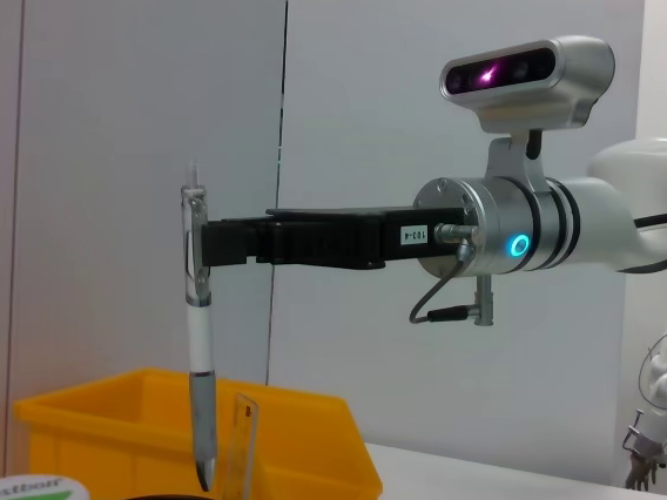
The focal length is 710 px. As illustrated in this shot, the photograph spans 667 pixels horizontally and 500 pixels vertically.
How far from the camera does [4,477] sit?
50.9 centimetres

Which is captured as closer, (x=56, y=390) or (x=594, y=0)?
(x=56, y=390)

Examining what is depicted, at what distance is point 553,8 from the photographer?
765 millimetres

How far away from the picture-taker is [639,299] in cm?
234.0

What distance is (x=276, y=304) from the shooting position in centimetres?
87.6

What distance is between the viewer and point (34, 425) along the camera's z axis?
0.47m

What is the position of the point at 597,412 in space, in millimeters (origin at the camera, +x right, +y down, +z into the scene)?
(278, 172, 760)

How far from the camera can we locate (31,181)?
510 mm

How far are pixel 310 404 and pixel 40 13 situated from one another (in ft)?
1.12

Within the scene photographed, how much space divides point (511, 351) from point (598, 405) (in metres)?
0.10

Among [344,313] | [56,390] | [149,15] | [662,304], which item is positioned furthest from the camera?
[662,304]

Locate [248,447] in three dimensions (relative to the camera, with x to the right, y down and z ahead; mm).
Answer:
(-41, 95, 345)

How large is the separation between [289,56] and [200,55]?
0.18 m

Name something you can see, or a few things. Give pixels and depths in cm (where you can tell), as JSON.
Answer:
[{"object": "pen", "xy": [197, 340]}, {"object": "ruler", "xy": [248, 447], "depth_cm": 34.5}]

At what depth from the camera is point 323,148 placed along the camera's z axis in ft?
2.79

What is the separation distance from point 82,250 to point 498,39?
0.49 m

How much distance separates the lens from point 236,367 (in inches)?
31.87

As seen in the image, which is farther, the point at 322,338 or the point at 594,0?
the point at 322,338
